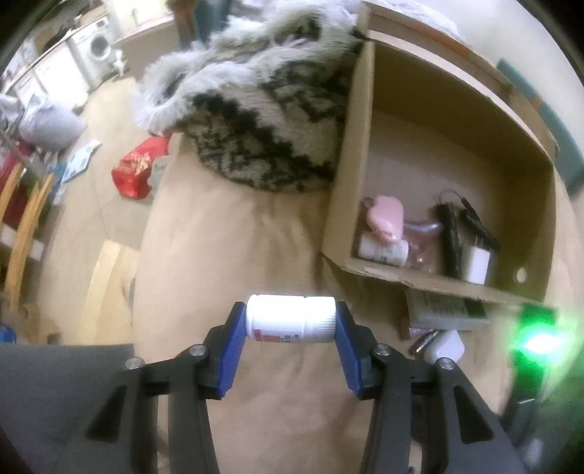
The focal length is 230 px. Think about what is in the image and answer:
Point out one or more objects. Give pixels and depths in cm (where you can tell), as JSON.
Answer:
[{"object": "open brown cardboard box", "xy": [526, 153]}, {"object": "tan blanket", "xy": [226, 255], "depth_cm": 20.9}, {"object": "red label", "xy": [270, 337], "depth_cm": 11.0}]

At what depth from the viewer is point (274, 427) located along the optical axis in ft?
0.510

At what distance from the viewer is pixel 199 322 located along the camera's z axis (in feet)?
0.611

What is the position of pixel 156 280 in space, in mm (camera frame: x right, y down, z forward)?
(-135, 33, 198)

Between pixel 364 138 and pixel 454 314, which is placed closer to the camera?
pixel 364 138

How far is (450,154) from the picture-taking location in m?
0.213

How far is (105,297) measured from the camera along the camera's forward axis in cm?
47.6

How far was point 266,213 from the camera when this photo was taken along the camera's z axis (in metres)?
0.226

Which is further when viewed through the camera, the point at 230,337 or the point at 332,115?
the point at 332,115

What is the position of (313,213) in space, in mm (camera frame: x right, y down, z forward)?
(25, -35, 228)

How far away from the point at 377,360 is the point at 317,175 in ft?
0.632

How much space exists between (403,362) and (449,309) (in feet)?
0.529

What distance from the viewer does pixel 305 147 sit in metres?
0.198

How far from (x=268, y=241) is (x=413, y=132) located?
0.213 m

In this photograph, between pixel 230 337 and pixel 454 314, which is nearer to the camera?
pixel 230 337

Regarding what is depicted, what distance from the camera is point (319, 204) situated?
0.760 ft

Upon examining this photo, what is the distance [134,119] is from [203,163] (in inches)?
4.97

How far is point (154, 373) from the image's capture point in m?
0.065
